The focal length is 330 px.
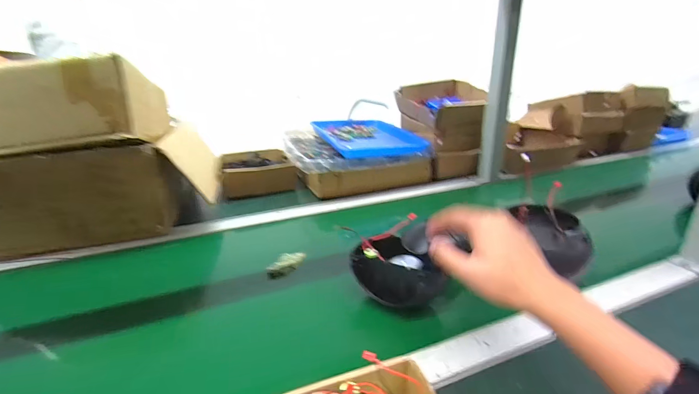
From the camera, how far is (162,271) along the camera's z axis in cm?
74.5

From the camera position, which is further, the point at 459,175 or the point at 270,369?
the point at 459,175

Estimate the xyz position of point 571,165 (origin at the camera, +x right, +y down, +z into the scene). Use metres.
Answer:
(0.670, -0.096, 1.003)

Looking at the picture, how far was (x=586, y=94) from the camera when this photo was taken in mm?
1018

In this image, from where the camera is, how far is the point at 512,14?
0.728 metres

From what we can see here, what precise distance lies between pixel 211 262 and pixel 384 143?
0.541m

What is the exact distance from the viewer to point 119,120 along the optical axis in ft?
1.817

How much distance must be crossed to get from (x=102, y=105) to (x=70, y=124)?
2.24 inches

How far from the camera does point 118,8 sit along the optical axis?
1341 mm

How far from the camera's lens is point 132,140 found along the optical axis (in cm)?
57.5

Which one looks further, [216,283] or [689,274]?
[216,283]

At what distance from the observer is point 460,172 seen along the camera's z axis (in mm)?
906

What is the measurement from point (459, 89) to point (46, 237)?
103.7 cm

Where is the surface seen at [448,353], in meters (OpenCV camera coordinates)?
(0.108, 0.170, 0.360)

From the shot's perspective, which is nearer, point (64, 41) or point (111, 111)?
point (111, 111)

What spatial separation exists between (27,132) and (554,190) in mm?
828

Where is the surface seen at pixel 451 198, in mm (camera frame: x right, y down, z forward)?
(285, 3, 929)

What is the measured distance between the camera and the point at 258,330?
2.693 feet

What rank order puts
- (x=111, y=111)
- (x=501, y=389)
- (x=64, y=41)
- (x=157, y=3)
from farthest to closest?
(x=157, y=3) > (x=64, y=41) > (x=111, y=111) > (x=501, y=389)

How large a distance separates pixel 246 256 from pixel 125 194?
1.008ft

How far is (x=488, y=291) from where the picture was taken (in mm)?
296

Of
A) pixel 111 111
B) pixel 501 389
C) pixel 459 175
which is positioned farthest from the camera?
pixel 459 175

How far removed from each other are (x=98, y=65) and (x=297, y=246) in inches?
21.41
